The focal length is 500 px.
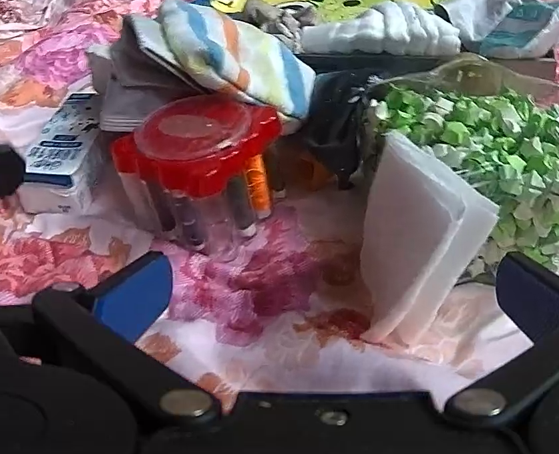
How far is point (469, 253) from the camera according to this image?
185mm

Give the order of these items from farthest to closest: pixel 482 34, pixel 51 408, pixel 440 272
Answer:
pixel 482 34 > pixel 440 272 > pixel 51 408

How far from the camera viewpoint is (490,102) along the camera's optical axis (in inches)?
9.61

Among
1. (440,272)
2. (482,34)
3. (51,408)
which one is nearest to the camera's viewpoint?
(51,408)

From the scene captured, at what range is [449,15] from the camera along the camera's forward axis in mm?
358

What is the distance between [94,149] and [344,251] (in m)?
0.19

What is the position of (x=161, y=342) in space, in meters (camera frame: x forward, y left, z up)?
(0.238, 0.058, -0.057)

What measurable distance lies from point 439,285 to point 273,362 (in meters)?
0.08

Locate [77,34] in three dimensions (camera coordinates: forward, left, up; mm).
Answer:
(514, 239, 212)

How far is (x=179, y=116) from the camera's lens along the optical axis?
0.28 m

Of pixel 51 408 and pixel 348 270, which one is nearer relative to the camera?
pixel 51 408

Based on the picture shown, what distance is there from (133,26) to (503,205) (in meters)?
0.24

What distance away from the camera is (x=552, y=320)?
9.9cm

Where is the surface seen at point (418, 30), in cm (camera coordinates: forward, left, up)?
(33.0, -9.8, 14.1)

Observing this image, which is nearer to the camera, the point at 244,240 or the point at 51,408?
the point at 51,408

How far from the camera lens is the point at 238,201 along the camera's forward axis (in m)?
0.28

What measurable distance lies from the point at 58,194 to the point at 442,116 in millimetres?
244

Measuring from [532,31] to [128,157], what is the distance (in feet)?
0.89

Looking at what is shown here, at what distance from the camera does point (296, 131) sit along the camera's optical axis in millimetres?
299

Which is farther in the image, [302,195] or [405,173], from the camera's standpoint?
[302,195]

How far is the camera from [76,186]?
1.024 feet

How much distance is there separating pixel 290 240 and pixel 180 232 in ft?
0.21

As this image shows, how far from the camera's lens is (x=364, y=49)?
1.107ft
